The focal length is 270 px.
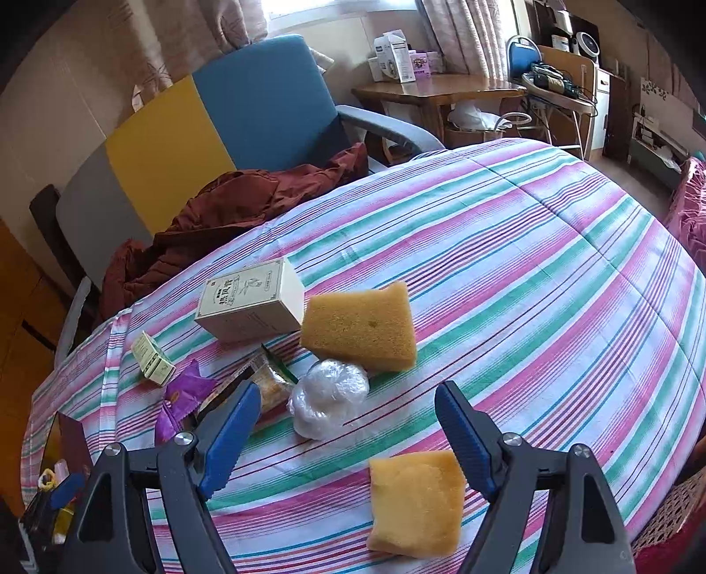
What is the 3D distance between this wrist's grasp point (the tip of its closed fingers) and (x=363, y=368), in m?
0.057

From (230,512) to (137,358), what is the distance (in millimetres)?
211

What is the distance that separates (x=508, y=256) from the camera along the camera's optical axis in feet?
0.789

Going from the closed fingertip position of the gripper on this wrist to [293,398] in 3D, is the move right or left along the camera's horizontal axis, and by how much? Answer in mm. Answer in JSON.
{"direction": "left", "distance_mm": 40}

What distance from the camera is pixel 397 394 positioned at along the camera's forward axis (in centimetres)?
19.7

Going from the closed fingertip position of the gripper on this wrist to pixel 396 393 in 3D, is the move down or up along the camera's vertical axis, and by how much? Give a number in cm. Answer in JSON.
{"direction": "down", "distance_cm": 2.9}

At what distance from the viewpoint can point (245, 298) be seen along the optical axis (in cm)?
22.9

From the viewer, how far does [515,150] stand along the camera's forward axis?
357 mm

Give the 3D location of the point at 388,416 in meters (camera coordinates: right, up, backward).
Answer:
(0.031, -0.080, -0.189)

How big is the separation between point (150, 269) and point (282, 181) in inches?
12.96

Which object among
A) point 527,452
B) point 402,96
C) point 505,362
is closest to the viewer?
point 527,452

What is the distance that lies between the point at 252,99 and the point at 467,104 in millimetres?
710

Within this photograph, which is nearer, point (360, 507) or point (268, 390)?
point (360, 507)

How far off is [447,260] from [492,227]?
0.258 ft

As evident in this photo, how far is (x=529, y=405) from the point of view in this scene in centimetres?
15.9

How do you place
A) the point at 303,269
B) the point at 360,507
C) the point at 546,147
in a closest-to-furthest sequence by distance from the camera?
the point at 360,507 → the point at 303,269 → the point at 546,147

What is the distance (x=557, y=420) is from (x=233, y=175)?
0.637 metres

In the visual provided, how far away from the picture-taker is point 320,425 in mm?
178

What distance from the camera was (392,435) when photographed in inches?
7.06

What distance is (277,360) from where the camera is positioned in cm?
22.6

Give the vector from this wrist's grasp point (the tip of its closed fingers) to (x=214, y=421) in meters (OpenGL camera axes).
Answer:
(-0.048, -0.004, 0.046)

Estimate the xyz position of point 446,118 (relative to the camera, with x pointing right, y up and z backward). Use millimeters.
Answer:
(359, 682, -750)

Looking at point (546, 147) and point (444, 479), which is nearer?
point (444, 479)

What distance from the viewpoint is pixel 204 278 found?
13.77 inches

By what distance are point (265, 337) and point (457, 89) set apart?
914 millimetres

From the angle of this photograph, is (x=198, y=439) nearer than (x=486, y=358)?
Yes

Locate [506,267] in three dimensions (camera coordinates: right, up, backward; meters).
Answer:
(0.158, 0.040, -0.234)
